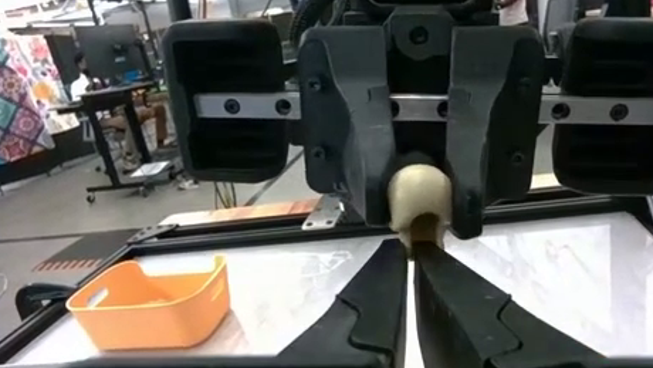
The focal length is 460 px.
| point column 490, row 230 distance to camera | 0.58 m. |
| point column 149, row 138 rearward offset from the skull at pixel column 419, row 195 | 5.01 m. |
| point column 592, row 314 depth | 0.40 m. |
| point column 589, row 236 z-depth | 0.52 m. |
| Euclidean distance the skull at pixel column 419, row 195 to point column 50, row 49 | 6.38 m. |
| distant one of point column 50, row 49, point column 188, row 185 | Point column 50, row 49. |
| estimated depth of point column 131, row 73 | 4.21 m. |
